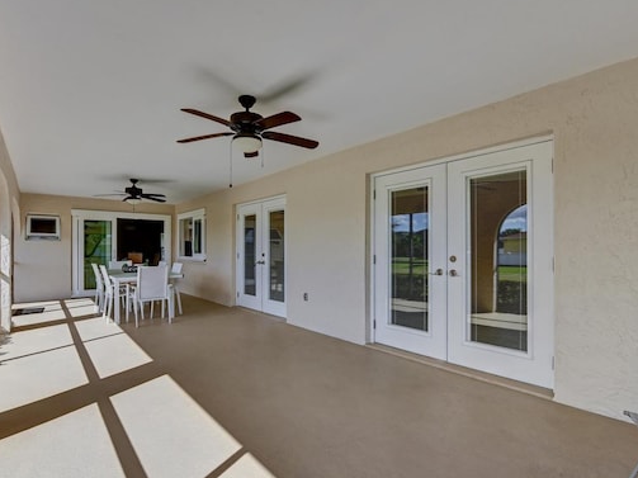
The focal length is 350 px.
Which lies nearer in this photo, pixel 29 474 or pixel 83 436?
pixel 29 474

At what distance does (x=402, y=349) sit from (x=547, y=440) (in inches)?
71.4

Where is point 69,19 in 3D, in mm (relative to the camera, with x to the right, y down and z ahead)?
(-1370, -1201, 1893)

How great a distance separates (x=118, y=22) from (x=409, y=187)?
9.68ft

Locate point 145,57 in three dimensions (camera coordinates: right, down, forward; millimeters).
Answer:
(-1138, -1183, 2277)

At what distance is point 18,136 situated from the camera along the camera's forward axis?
12.5 feet

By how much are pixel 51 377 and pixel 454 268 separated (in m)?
3.82

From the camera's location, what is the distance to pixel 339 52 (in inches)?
89.8

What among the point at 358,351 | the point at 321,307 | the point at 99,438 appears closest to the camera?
the point at 99,438

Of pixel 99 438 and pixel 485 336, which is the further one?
pixel 485 336

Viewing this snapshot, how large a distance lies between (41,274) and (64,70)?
22.3ft

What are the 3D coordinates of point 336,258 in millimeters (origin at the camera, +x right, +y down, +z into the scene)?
(221, 248, 4579)

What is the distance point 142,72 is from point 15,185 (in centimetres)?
530

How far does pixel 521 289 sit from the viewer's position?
3091mm

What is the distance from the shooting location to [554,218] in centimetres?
278

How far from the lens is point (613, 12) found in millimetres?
1960

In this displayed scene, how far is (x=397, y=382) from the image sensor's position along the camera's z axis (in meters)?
3.10

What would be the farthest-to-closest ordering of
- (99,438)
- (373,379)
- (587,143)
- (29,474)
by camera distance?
(373,379)
(587,143)
(99,438)
(29,474)

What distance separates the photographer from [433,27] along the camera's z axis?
204cm

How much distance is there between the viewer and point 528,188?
304 centimetres

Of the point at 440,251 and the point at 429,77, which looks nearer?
the point at 429,77

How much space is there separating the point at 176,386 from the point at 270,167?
3.41m

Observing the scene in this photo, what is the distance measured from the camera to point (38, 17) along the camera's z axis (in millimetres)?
1866
